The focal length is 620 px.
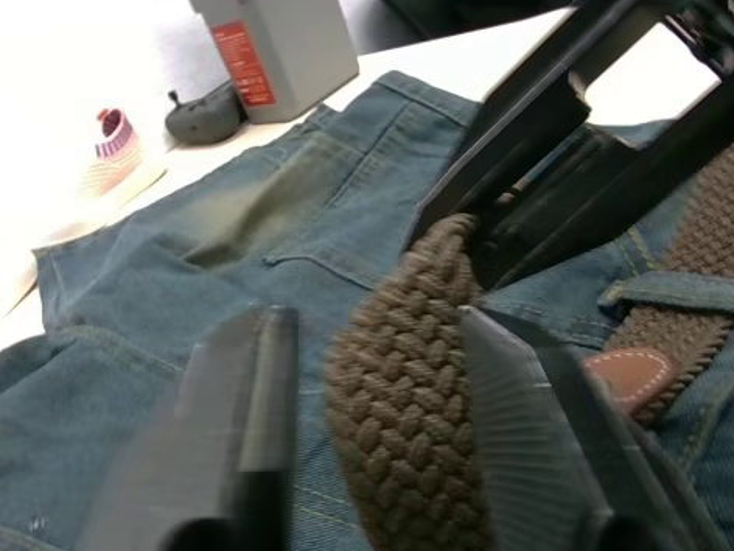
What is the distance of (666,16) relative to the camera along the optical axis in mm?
121

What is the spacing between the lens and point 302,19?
1.957 ft

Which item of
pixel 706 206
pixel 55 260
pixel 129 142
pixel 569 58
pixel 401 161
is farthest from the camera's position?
pixel 129 142

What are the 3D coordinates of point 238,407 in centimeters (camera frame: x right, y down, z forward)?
(-1.4, 1.4, 6.6)

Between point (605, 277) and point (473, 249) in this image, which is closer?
point (473, 249)

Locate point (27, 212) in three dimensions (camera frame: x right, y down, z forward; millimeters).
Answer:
(-300, -56, 528)

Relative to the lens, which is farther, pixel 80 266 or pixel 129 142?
pixel 129 142

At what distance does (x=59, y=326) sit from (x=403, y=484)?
0.31 meters

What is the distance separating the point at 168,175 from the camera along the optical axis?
1.940ft

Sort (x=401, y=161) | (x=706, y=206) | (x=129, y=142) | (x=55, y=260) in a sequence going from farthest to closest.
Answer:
(x=129, y=142) → (x=55, y=260) → (x=401, y=161) → (x=706, y=206)

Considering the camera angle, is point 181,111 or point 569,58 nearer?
point 569,58

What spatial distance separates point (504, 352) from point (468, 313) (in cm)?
1.6

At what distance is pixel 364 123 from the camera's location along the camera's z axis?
0.42m

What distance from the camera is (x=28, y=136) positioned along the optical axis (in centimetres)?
54.7

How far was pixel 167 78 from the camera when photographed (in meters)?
0.67

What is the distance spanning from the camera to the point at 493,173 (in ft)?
0.42

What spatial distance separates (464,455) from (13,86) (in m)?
0.58

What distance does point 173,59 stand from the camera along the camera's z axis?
671 mm

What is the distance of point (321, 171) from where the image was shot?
1.342 ft

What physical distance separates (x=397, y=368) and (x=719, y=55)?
86 millimetres

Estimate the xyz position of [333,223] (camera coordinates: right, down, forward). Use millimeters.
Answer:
(-20, -30, 360)

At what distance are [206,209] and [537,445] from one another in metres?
0.42

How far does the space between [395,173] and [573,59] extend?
26.9 centimetres
